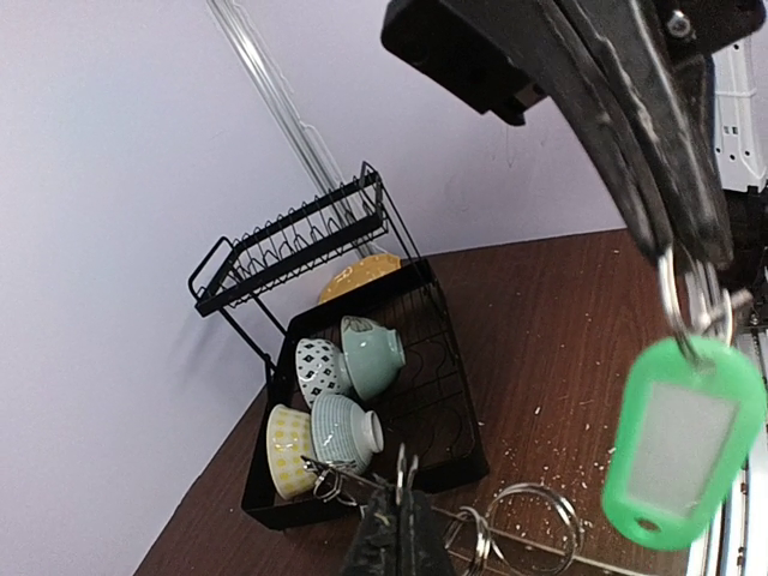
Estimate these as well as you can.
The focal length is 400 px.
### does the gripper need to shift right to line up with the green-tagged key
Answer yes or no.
Yes.

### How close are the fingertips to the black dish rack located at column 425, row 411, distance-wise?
Distance is 0.418 m.

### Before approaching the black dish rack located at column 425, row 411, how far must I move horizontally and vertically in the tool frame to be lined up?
Move 0.032 m right and 0.252 m down.

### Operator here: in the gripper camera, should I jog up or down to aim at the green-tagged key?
Shift up, then it points at the green-tagged key.

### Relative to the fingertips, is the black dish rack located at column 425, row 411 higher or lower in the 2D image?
In the 2D image, the black dish rack located at column 425, row 411 appears higher than the fingertips.

